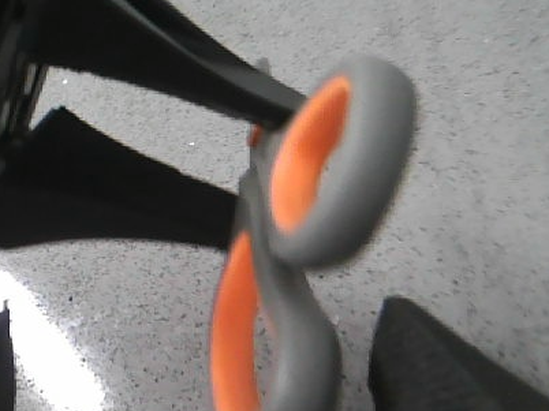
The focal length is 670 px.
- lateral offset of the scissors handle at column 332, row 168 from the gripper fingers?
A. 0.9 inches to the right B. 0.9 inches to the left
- A. 0.9 inches to the right
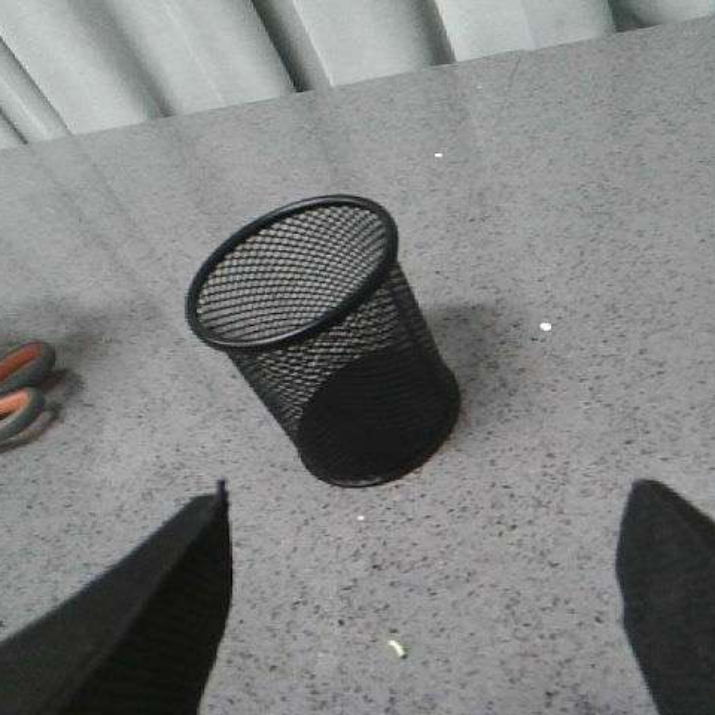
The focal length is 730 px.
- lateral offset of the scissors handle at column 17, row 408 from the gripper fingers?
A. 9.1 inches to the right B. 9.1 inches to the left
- B. 9.1 inches to the left
